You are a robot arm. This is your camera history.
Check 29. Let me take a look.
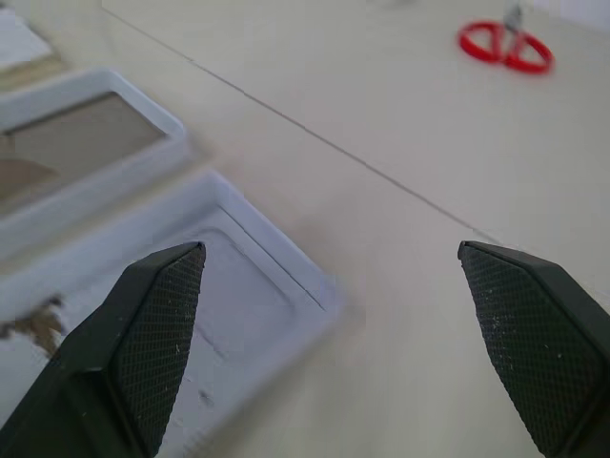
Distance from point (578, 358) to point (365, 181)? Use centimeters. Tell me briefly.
The distance is about 19.3 cm.

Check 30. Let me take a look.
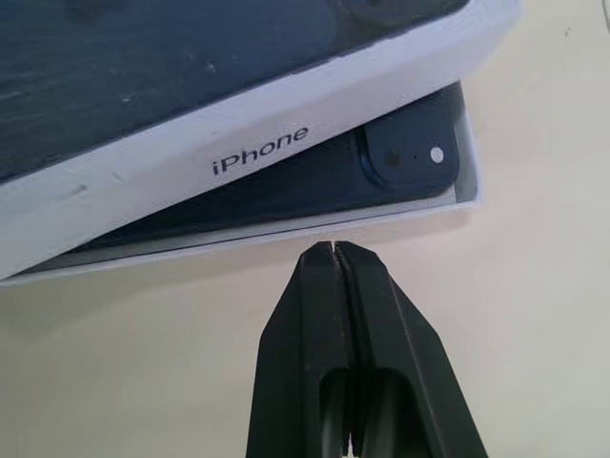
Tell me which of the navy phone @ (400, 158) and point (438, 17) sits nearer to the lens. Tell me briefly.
Point (438, 17) is in front.

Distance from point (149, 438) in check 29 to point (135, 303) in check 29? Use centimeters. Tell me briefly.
~2.4 cm

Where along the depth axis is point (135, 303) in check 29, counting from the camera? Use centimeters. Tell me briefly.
Depth: 6.5 cm.

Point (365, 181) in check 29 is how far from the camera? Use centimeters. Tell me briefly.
About 24.7 cm.

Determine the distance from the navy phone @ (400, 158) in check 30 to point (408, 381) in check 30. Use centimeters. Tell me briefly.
~8.6 cm

